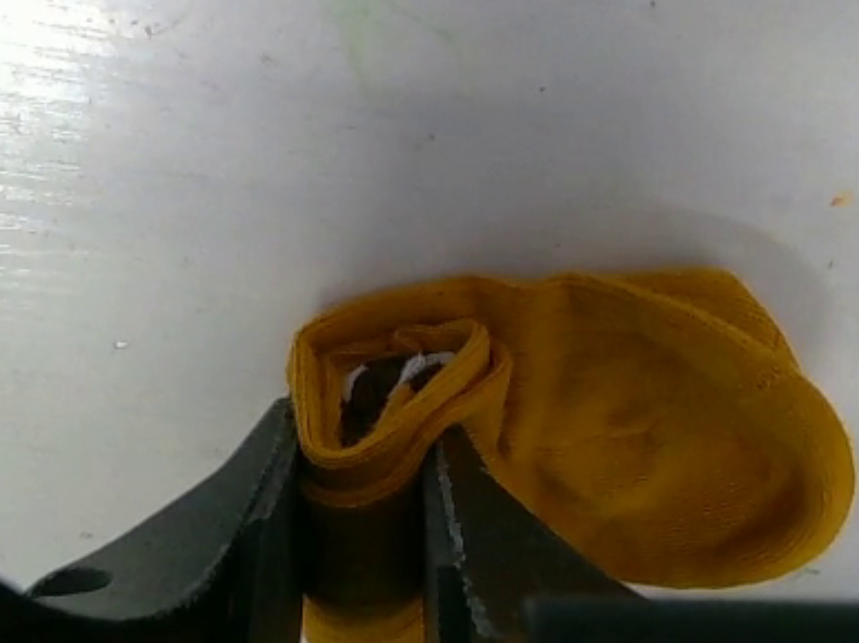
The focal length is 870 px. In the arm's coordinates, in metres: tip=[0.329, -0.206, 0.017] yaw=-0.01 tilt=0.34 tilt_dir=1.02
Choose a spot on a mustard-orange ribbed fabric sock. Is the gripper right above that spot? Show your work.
Mustard-orange ribbed fabric sock: pixel (644, 408)
Spot straight below the gripper: (362, 378)
Error right in the picture ≈ 0.049 m
Error up in the picture ≈ -0.004 m
Picture right, in the arm's axes = (cos(yaw), sin(yaw)) = (cos(-0.01), sin(-0.01)) = (1.000, -0.010)
Picture up, in the arm's axes = (-sin(yaw), cos(yaw)) = (0.010, 1.000)
Move = error right * picture right + error up * picture up = 0.049 * (1.000, -0.010) + (-0.004) * (0.010, 1.000) = (0.049, -0.004) m
Goal = tip + move = (0.329, -0.206) + (0.049, -0.004) = (0.378, -0.210) m
Distance to move = sqrt(0.049^2 + (-0.004)^2) = 0.049 m
Lined up (within 0.02 m)? 0.049 >= 0.02, so no
